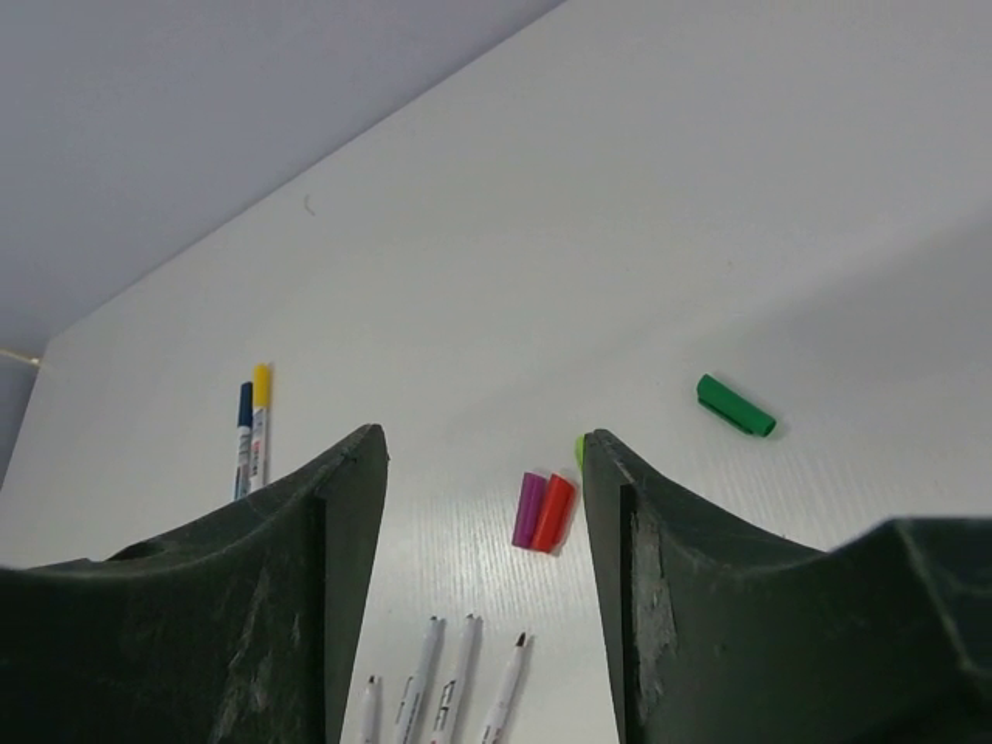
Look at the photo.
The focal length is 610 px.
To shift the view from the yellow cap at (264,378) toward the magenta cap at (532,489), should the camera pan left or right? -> right
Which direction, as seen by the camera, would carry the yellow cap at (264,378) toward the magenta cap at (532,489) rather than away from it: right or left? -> right
